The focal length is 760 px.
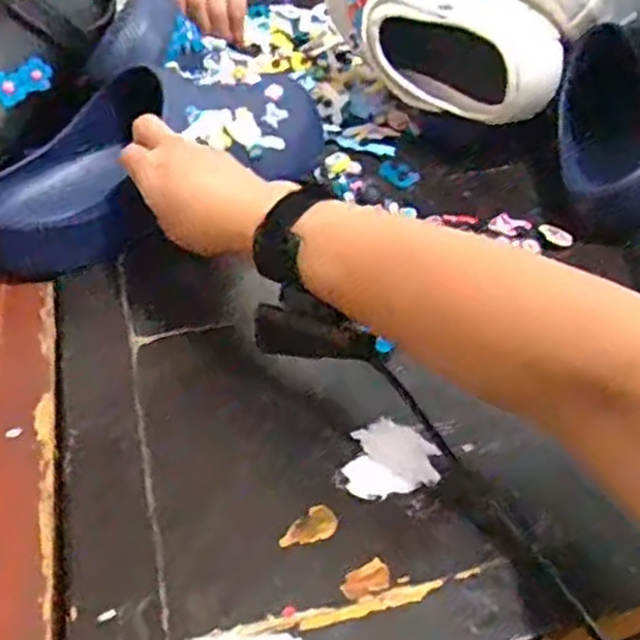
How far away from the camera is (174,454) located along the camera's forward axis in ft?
1.456

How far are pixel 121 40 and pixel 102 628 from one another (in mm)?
462

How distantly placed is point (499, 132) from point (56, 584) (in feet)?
1.705

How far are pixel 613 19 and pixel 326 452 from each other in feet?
1.679

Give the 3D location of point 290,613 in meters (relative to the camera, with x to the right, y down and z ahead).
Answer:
(-0.014, 0.139, 0.365)

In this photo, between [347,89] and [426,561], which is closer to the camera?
[426,561]

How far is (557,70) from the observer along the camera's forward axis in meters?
0.637

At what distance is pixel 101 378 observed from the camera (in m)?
0.496

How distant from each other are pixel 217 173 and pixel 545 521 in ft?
0.929

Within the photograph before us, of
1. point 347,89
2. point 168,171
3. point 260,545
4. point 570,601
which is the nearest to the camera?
point 570,601

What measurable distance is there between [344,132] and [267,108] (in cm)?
11.0

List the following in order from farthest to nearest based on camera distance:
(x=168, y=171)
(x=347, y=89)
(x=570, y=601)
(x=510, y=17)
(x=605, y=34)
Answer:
1. (x=347, y=89)
2. (x=605, y=34)
3. (x=510, y=17)
4. (x=168, y=171)
5. (x=570, y=601)

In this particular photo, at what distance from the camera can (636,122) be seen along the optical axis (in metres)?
0.708

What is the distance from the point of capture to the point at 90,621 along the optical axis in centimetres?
36.9

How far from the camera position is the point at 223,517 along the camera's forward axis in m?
0.411

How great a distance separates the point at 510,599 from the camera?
0.368m

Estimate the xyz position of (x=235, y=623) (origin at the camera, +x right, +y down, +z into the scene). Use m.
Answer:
(-0.039, 0.143, 0.364)

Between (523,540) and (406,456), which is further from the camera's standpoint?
(406,456)

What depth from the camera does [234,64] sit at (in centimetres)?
80.9

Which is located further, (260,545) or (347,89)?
(347,89)

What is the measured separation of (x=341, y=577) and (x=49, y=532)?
6.07 inches

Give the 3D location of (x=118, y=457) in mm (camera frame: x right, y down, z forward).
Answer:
(-112, 77, 443)

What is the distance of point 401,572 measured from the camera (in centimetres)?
38.1
